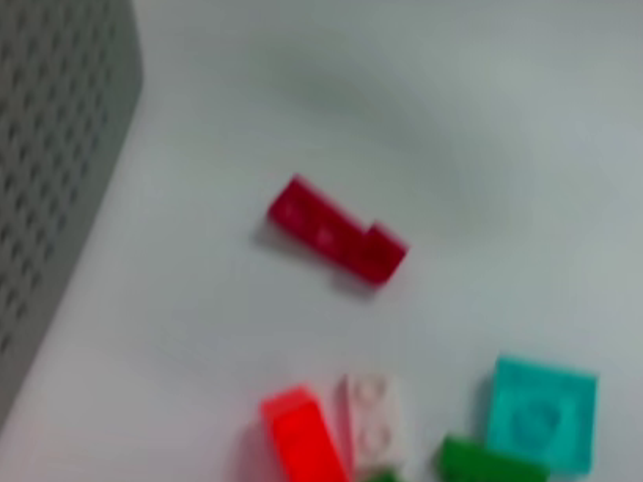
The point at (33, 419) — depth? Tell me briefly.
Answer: The point at (33, 419) sits 30.1 centimeters from the camera.
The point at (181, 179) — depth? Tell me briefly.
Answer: The point at (181, 179) sits 34.4 centimeters from the camera.
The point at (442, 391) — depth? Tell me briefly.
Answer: The point at (442, 391) sits 30.6 centimeters from the camera.
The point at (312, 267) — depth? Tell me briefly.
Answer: The point at (312, 267) sits 32.7 centimeters from the camera.
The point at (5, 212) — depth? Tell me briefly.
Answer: The point at (5, 212) sits 25.0 centimeters from the camera.
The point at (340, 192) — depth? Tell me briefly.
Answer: The point at (340, 192) sits 34.2 centimeters from the camera.
